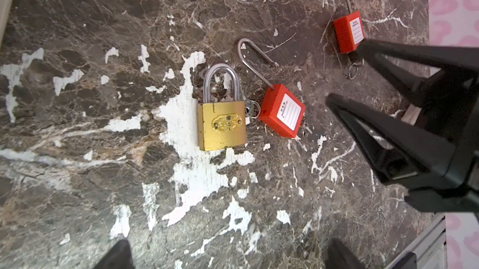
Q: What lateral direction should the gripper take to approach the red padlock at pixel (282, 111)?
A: right
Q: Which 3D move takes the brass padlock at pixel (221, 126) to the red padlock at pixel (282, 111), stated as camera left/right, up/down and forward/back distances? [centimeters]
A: 6.3 right, 1.1 up, 4.2 forward
